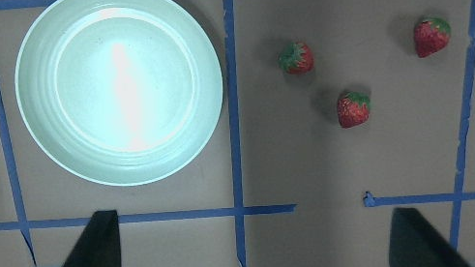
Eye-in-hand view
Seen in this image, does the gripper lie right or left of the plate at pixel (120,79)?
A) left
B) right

B) right

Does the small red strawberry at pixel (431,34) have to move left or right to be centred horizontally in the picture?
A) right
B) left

B) left

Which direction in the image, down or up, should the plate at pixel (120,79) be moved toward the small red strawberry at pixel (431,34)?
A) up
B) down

A) up

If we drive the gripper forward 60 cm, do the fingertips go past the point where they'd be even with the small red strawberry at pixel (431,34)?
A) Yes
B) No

A) Yes

